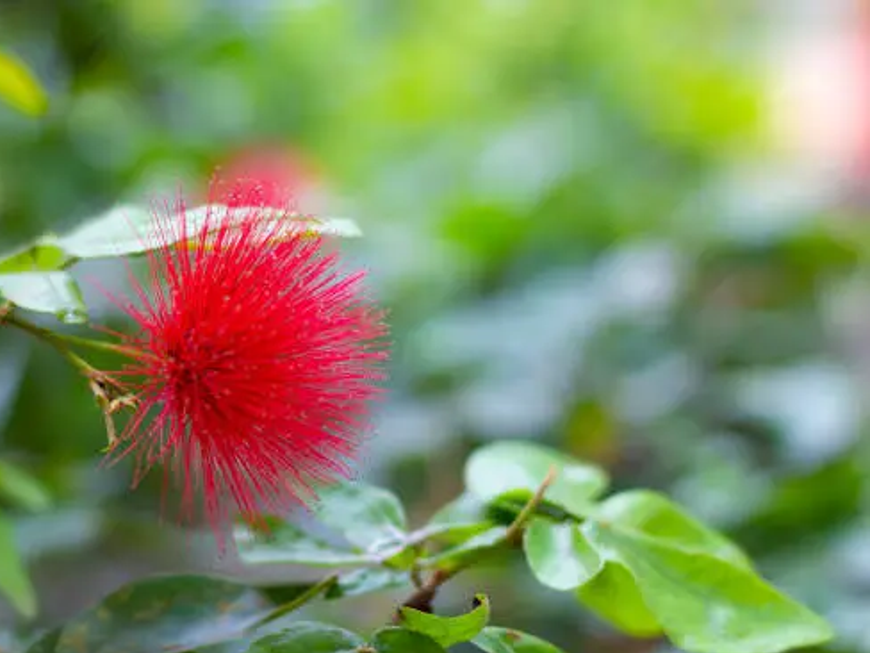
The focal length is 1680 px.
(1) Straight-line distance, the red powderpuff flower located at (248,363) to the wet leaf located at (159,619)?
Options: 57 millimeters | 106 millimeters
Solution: 57 millimeters
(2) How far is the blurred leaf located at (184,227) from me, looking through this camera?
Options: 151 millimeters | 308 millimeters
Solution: 308 millimeters
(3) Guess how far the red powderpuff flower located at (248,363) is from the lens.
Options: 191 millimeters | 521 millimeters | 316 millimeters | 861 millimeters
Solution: 316 millimeters
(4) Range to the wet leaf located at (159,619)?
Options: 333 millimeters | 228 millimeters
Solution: 333 millimeters
